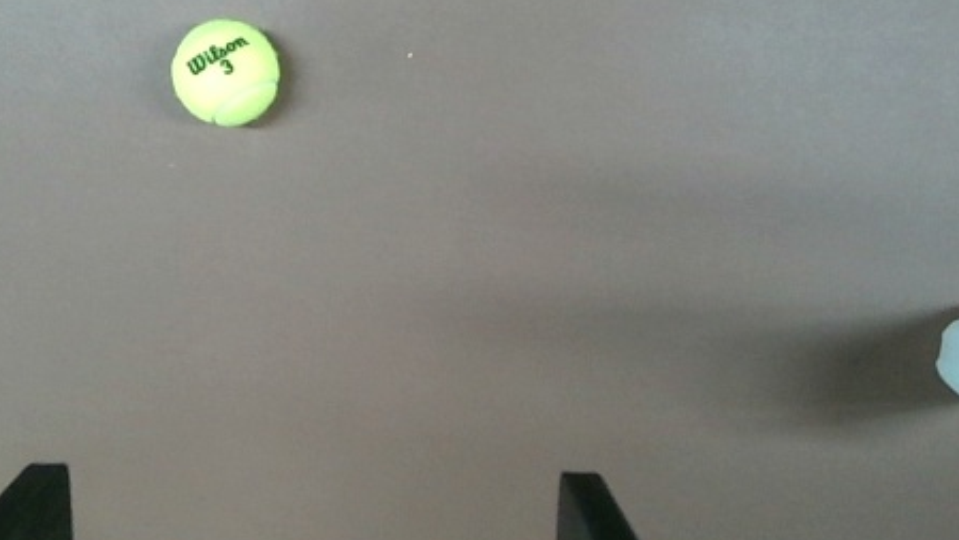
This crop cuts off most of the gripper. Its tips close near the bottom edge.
Input: The tennis ball seen at (225, 69) closer than 10 inches to the fingertips?
a) No
b) Yes
Output: a
